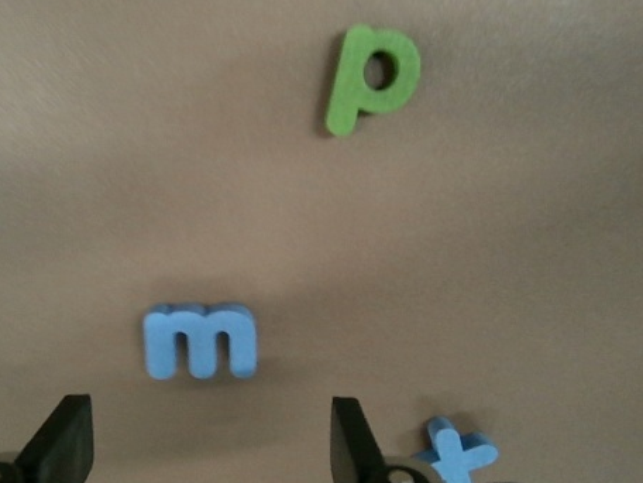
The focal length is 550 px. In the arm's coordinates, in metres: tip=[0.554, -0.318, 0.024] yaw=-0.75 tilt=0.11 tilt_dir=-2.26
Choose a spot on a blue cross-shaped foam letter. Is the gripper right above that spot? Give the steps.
Blue cross-shaped foam letter: pixel (457, 455)
Going straight down, the gripper lands at: (214, 392)
Offset right in the picture ≈ 0.085 m
Offset up in the picture ≈ -0.022 m
Picture right, in the arm's axes = (cos(yaw), sin(yaw)) = (cos(-0.75), sin(-0.75)) = (0.732, -0.682)
Picture up, in the arm's axes = (-sin(yaw), cos(yaw)) = (0.682, 0.732)
Move = offset right × picture right + offset up × picture up = 0.085 × (0.732, -0.682) + (-0.022) × (0.682, 0.732) = (0.047, -0.074) m
Target = tip + move = (0.554, -0.318) + (0.047, -0.074) = (0.601, -0.392) m
Distance to move = √(0.047² + (-0.074)²) = 0.088 m
Lined up (within 0.02 m)? 0.088 ≥ 0.02, so no
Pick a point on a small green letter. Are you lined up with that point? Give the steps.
Small green letter: pixel (354, 95)
Going straight down, the gripper lands at: (214, 392)
Offset right in the picture ≈ 0.046 m
Offset up in the picture ≈ 0.100 m
Picture right, in the arm's axes = (cos(yaw), sin(yaw)) = (cos(-0.75), sin(-0.75)) = (0.732, -0.682)
Picture up, in the arm's axes = (-sin(yaw), cos(yaw)) = (0.682, 0.732)
Move = offset right × picture right + offset up × picture up = 0.046 × (0.732, -0.682) + 0.100 × (0.682, 0.732) = (0.102, 0.042) m
Target = tip + move = (0.554, -0.318) + (0.102, 0.042) = (0.656, -0.276) m
Distance to move = √(0.102² + 0.042²) = 0.110 m
Lined up (within 0.02 m)? 0.110 ≥ 0.02, so no
